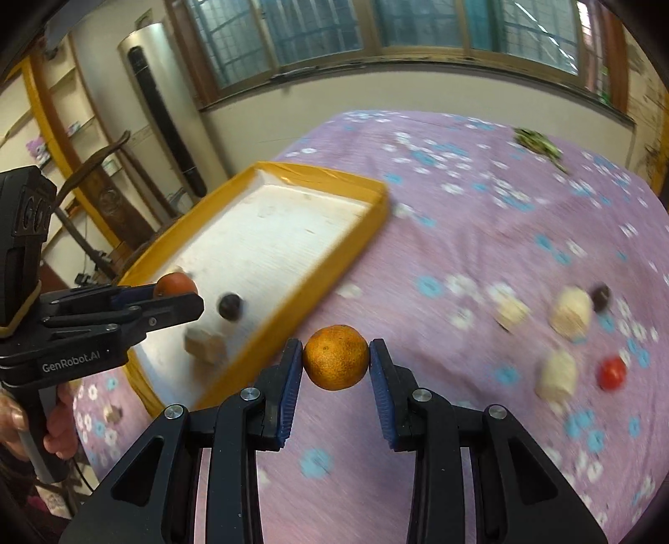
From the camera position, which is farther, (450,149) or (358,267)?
(450,149)

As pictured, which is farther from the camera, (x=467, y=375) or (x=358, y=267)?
(x=358, y=267)

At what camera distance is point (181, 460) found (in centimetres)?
4.9

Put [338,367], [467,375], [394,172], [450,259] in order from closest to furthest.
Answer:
[338,367] → [467,375] → [450,259] → [394,172]

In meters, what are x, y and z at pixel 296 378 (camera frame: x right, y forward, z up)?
(-0.015, 0.101, -0.041)

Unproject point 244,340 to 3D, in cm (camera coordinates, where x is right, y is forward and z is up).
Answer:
(-8.0, 21.9, -5.6)

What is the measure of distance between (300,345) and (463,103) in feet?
4.135

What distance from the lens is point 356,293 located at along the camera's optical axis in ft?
0.748

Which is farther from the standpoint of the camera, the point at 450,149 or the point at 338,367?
the point at 450,149

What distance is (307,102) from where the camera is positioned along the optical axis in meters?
1.207

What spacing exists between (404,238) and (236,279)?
0.185m

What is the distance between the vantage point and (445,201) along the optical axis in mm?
282

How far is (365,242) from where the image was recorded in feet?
0.835

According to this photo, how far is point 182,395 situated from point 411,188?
0.354 meters

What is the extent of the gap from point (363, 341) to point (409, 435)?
0.058 m

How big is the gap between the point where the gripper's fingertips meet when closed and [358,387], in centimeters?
6.4

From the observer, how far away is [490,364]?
6.22 inches

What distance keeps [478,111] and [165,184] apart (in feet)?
6.868

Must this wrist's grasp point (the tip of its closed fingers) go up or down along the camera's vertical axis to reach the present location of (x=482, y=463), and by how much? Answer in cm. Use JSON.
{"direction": "down", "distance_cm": 1.9}

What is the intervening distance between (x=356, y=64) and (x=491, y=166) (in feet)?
3.515

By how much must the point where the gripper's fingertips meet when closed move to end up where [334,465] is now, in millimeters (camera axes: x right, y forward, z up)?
(0, 11, -89)

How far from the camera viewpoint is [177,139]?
132.5 centimetres

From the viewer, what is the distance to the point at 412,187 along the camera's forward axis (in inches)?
12.34

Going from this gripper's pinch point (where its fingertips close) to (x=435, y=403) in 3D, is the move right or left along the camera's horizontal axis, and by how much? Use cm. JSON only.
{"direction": "right", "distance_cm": 3.2}

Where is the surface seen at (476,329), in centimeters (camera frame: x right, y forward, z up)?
(11.3, 17.8, -3.9)

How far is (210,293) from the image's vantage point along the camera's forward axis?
0.264 m

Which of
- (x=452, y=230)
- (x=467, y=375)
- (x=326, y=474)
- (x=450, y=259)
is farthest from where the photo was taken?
(x=452, y=230)
